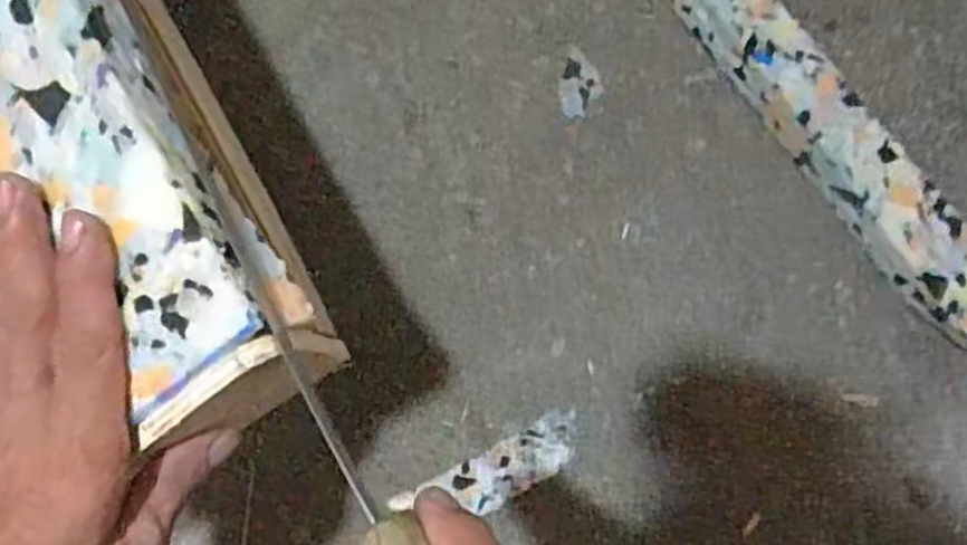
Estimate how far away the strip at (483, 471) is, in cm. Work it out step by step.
Edges: (391, 511), (573, 411)
Real size ≈ 14.1 cm
Size in the image = √((573 − 391)² + (511 − 411)²) = 208 px
Focal length ≈ 800 px
Depth = focal length × real size ÷ size in the image = 800 × 14.1 ÷ 208 = 54.2 cm
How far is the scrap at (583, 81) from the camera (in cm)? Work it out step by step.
Edges: (584, 54), (566, 117)
Real size ≈ 4.6 cm
Size in the image = √((584 − 566)² + (117 − 54)²) = 66 px
Depth = focal length × real size ÷ size in the image = 800 × 4.6 ÷ 66 = 55.8 cm
